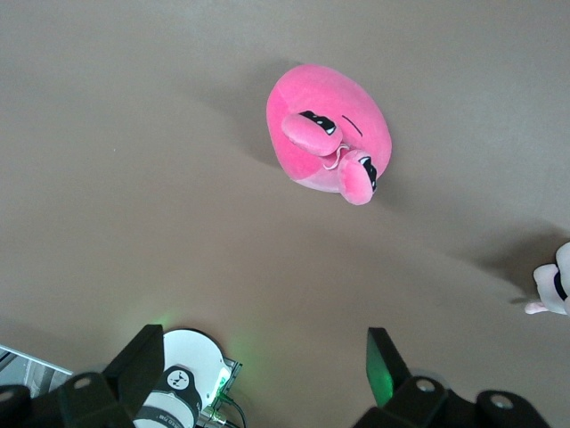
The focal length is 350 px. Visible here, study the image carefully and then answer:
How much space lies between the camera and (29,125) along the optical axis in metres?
0.55

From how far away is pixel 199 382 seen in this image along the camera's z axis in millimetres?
622

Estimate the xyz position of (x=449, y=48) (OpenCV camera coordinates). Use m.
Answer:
(0.226, -0.236, 0.477)

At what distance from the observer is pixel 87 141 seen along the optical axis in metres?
0.56

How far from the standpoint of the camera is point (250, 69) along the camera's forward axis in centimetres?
50.3

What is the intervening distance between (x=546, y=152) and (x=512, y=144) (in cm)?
5.4

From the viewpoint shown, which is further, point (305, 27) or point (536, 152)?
point (536, 152)

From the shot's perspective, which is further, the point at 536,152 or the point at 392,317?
the point at 392,317

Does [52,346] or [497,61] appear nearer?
[497,61]

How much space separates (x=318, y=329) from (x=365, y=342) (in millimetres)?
95

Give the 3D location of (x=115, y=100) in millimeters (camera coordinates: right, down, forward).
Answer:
(-267, -182, 531)

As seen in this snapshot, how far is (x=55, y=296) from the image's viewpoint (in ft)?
2.20

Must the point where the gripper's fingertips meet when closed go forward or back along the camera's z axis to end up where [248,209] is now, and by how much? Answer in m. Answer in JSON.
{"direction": "forward", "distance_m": 0.417}

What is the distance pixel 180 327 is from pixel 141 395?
587mm

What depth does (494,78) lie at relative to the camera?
48.6 centimetres

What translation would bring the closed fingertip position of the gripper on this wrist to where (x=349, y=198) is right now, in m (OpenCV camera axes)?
(0.076, -0.083, 0.203)

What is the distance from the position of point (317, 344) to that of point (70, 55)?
640mm

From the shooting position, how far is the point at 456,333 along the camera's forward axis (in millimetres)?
641

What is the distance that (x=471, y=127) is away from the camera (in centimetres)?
51.2

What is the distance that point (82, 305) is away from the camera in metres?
0.68

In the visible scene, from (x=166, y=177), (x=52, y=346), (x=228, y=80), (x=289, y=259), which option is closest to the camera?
(x=228, y=80)

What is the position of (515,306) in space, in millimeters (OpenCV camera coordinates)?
(408, 159, 613)

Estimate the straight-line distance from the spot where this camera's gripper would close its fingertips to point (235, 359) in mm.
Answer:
585

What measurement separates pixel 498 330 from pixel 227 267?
51.2 cm

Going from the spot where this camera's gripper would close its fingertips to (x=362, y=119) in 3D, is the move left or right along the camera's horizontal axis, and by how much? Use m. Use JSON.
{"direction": "right", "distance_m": 0.099}

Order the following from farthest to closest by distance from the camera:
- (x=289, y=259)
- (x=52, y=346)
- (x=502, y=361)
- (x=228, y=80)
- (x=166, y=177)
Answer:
(x=52, y=346) → (x=502, y=361) → (x=289, y=259) → (x=166, y=177) → (x=228, y=80)

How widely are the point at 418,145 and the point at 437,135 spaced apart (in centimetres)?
3.1
